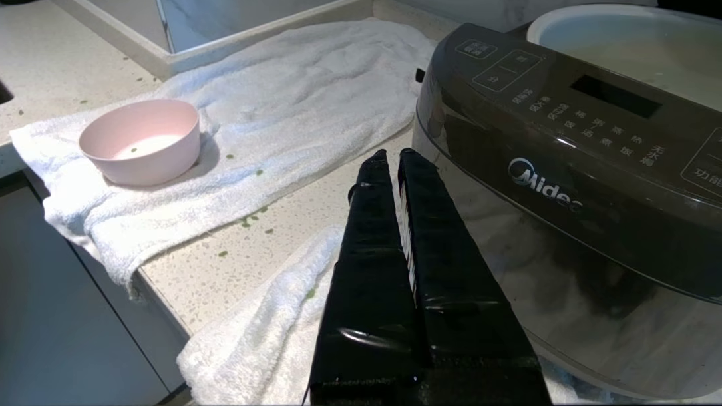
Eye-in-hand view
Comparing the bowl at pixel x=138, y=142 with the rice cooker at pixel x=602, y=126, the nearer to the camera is the rice cooker.
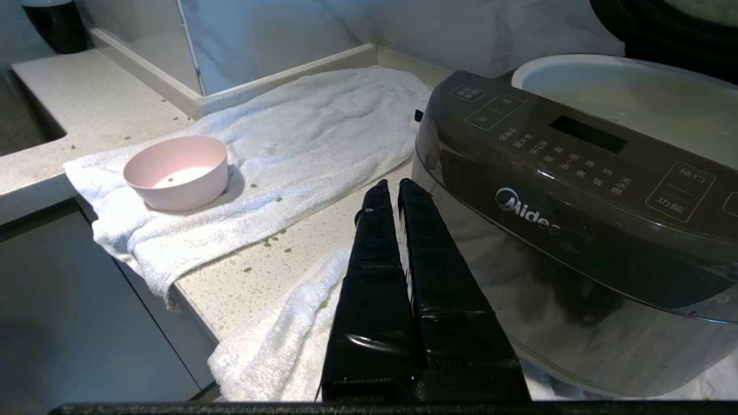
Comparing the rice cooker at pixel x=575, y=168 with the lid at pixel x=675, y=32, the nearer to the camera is the rice cooker.
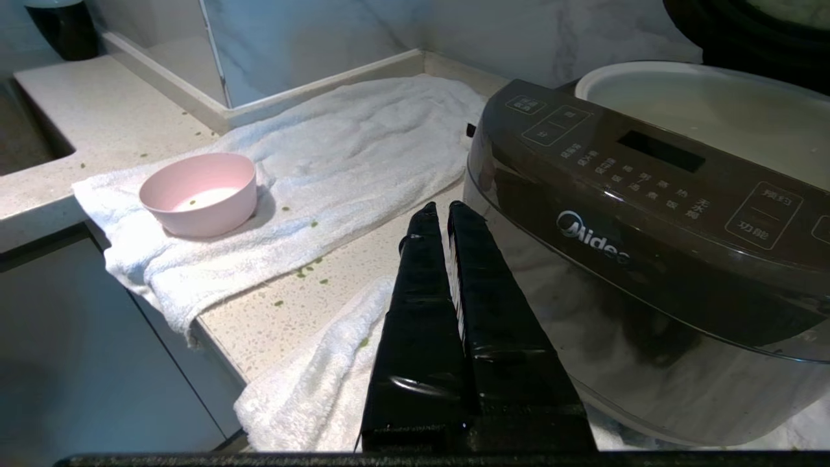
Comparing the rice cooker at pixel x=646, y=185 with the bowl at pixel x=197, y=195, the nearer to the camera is the rice cooker.
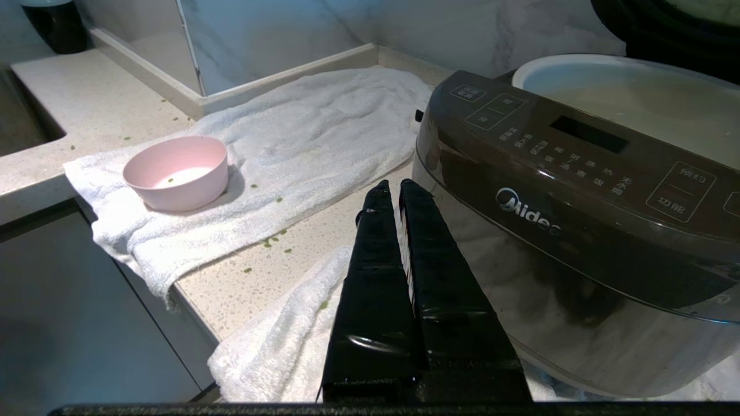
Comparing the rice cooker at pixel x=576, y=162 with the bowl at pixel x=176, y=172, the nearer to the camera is the rice cooker.
